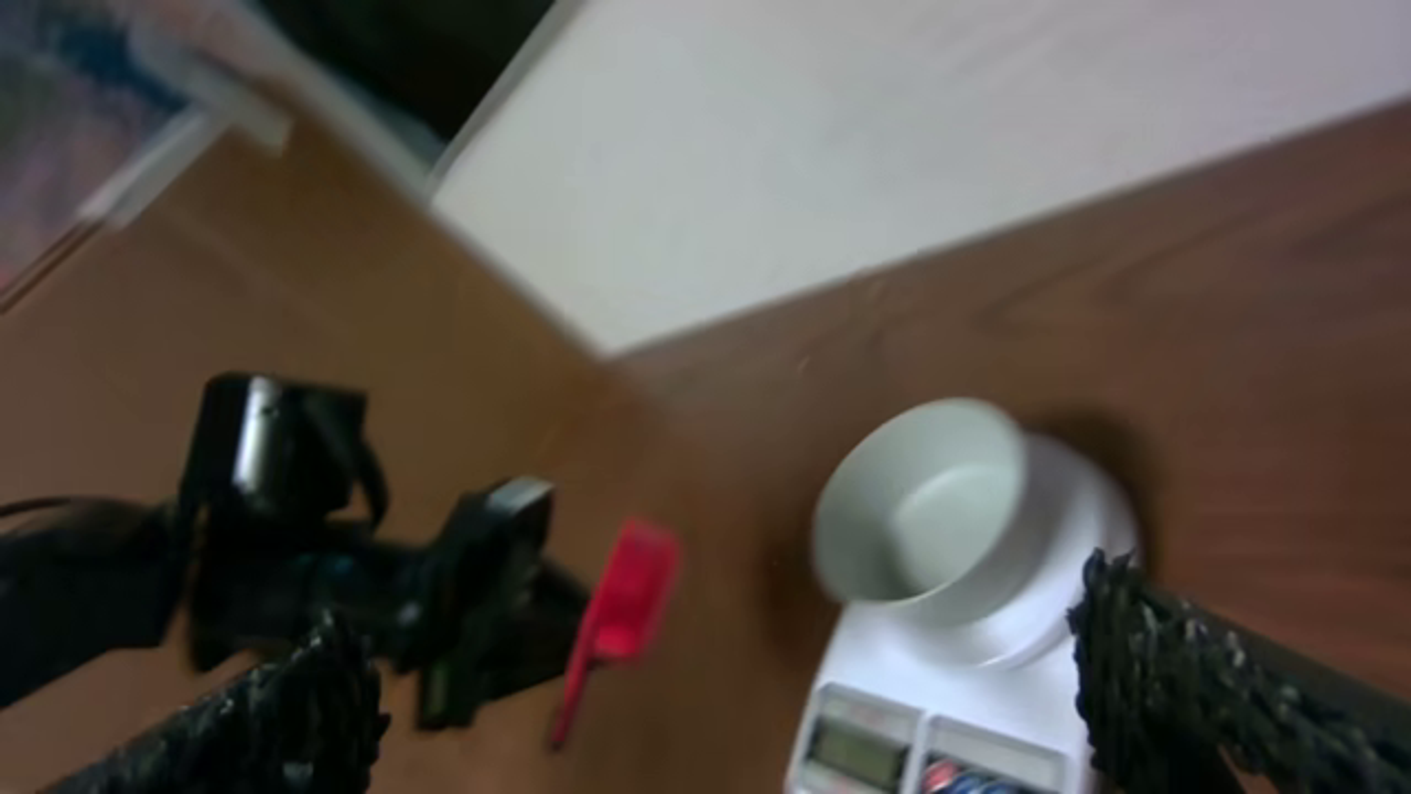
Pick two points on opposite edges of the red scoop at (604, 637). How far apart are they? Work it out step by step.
Actual span ≈ 3.1 cm
Opposite edges: (581, 628), (643, 652)
Span in the image = √((643 - 581)² + (652 - 628)²) = 66 px
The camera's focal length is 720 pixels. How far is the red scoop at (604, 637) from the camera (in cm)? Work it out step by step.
Distance from the camera = focal length × actual span / span in the image = 720 × 3.1 / 66 = 33.8 cm
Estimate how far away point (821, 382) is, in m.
0.642
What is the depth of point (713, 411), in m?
0.754
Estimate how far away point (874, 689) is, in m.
0.377
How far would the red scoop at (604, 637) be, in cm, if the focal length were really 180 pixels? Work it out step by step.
Distance from the camera = focal length × actual span / span in the image = 180 × 3.1 / 66 = 8.5 cm
